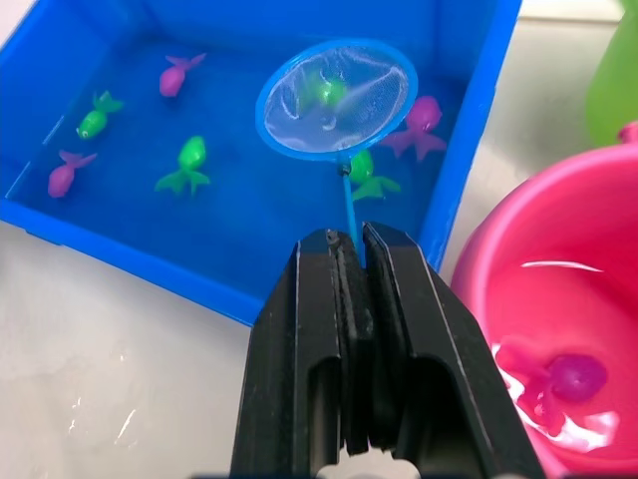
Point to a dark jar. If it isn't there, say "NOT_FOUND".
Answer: NOT_FOUND
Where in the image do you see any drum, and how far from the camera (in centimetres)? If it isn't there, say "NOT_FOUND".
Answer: NOT_FOUND
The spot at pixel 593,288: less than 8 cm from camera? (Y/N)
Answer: N
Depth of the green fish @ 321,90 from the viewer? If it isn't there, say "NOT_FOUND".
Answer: approximately 19.4 cm
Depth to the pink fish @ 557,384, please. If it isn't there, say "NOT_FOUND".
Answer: approximately 16.7 cm
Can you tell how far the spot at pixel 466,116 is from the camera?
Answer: approximately 17.1 cm
